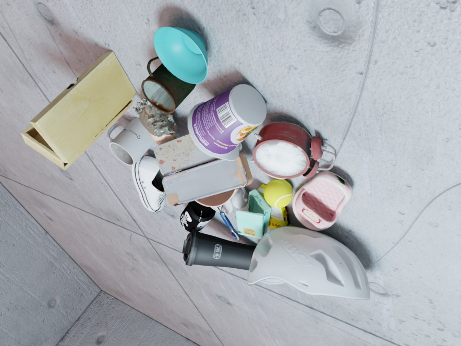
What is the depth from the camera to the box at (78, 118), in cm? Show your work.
Opposite edges: (38, 152), (124, 69)
Actual span parallel to the image plane ~ 27.6 cm
Apparent span = sqrt((124 - 38)**2 + (152 - 69)**2) = 120 px
Focal length ~ 480 px
Depth = focal length * actual span / apparent span = 480 * 27.6 / 120 = 110.4 cm
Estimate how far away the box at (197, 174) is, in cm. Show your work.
Opposite edges: (162, 181), (246, 158)
Actual span parallel to the image plane ~ 19.4 cm
Apparent span = sqrt((246 - 162)**2 + (181 - 158)**2) = 87 px
Depth = focal length * actual span / apparent span = 480 * 19.4 / 87 = 107.0 cm
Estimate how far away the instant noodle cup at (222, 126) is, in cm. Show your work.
Opposite edges: (250, 85), (201, 151)
Actual span parallel to the image plane ~ 15.8 cm
Apparent span = sqrt((250 - 201)**2 + (151 - 85)**2) = 82 px
Depth = focal length * actual span / apparent span = 480 * 15.8 / 82 = 92.5 cm
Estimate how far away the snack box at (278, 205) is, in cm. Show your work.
Opposite edges: (274, 179), (274, 229)
Actual span parallel to the image plane ~ 12.2 cm
Apparent span = 229 - 179 = 50 px
Depth = focal length * actual span / apparent span = 480 * 12.2 / 50 = 117.1 cm
